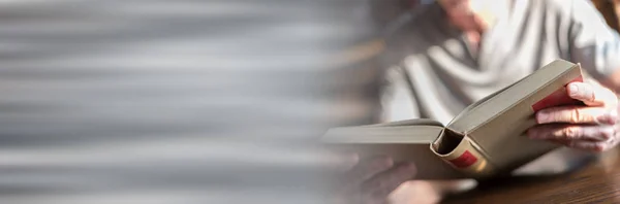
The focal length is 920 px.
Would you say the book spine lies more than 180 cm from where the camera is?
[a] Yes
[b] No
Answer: [b] No
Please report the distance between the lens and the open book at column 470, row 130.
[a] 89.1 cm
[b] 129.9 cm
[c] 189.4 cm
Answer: [a] 89.1 cm
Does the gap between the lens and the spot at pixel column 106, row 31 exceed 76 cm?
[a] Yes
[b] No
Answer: [b] No
